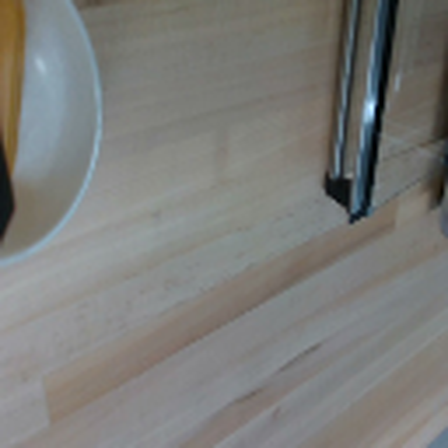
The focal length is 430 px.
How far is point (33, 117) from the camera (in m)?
0.272
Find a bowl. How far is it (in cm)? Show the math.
Position in the image: (61, 99)
Opposite edges: (23, 131), (100, 139)
Apparent span = sqrt((100 - 23)^2 + (139 - 131)^2) = 77 px
Real span: about 5.1 cm
Depth = focal length * real span / apparent span = 430 * 5.1 / 77 = 28.5 cm
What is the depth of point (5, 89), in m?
0.255
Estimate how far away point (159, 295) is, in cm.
36.4
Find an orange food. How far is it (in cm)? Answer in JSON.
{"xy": [8, 96], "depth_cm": 25.6}
